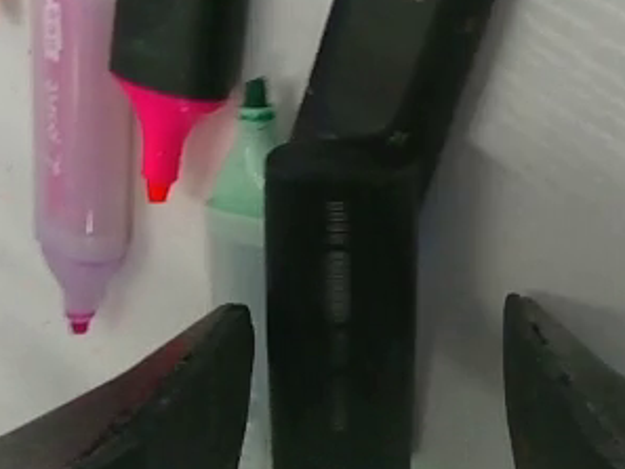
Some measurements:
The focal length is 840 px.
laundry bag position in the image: laundry bag not visible
sensor-to-pastel purple pen distance: 184 mm
straight-line distance point (470, 85) to point (333, 5): 26 mm
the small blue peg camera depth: not found
